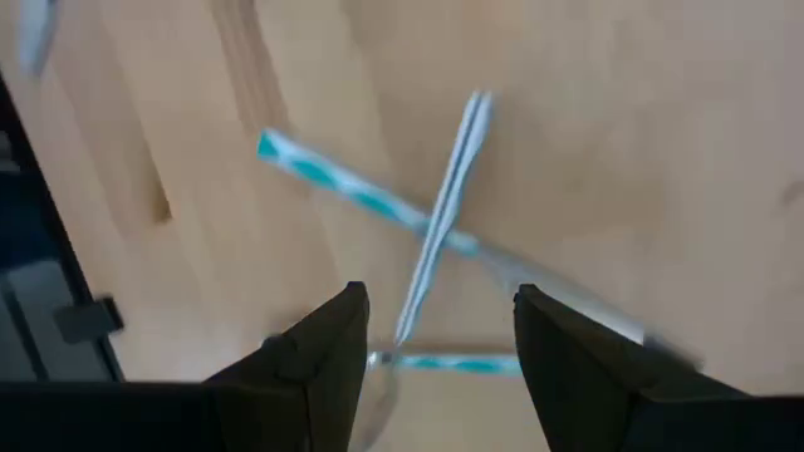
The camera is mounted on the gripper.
Lining up with the patterned handle near (341, 182) — what's the left/right and up/down move for the gripper?
[a] 4.2 cm right and 0.6 cm up [b] 4.2 cm left and 0.6 cm up
Answer:
[b]
Does the TCP fall short of the patterned handle near (341, 182) after 20 cm along its heading?
[a] No [b] Yes
Answer:
[a]
